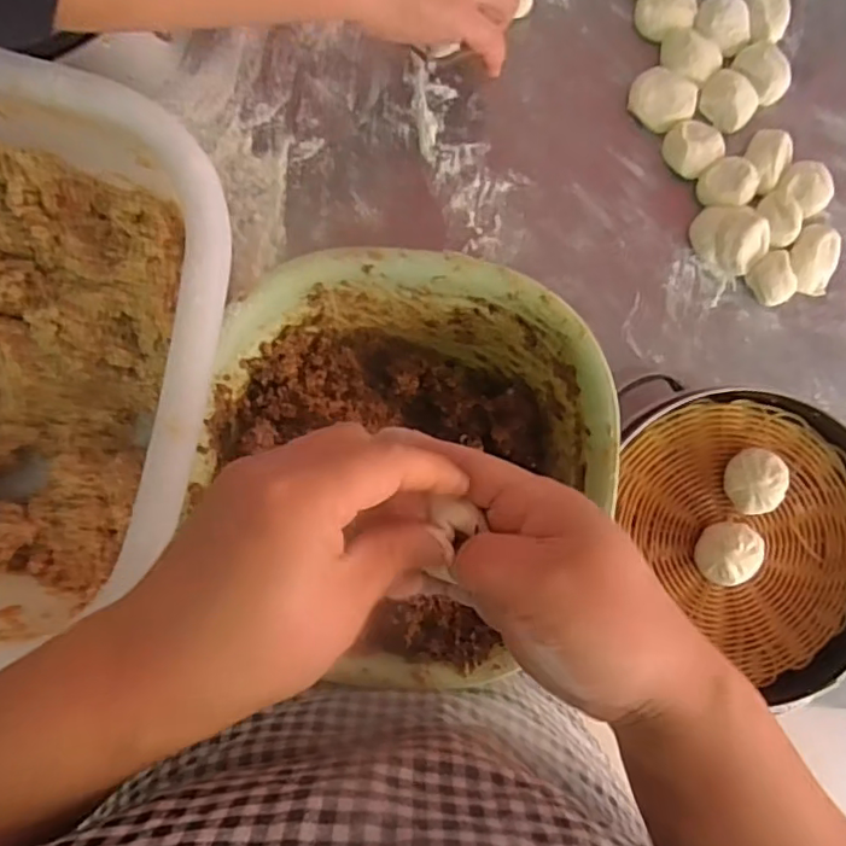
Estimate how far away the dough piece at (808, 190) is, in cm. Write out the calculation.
Edges: (789, 165), (827, 207)
Physical size ≈ 3.9 cm
Size in the image = sqrt((827 - 789)^2 + (207 - 165)^2) = 57 px
Focal length ≈ 690 px
Depth = focal length * physical size / size in the image = 690 * 3.9 / 57 = 47.2 cm
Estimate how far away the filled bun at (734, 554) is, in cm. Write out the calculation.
Edges: (693, 553), (766, 553)
Physical size ≈ 4.3 cm
Size in the image = 766 - 693 = 73 px
Depth = focal length * physical size / size in the image = 690 * 4.3 / 73 = 40.6 cm
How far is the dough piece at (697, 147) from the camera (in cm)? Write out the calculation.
Edges: (671, 171), (719, 131)
Physical size ≈ 4.2 cm
Size in the image = sqrt((719 - 671)^2 + (171 - 131)^2) = 62 px
Depth = focal length * physical size / size in the image = 690 * 4.2 / 62 = 46.7 cm
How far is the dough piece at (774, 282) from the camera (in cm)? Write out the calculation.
Edges: (771, 250), (771, 307)
Physical size ≈ 3.9 cm
Size in the image = 307 - 250 = 57 px
Depth = focal length * physical size / size in the image = 690 * 3.9 / 57 = 47.2 cm
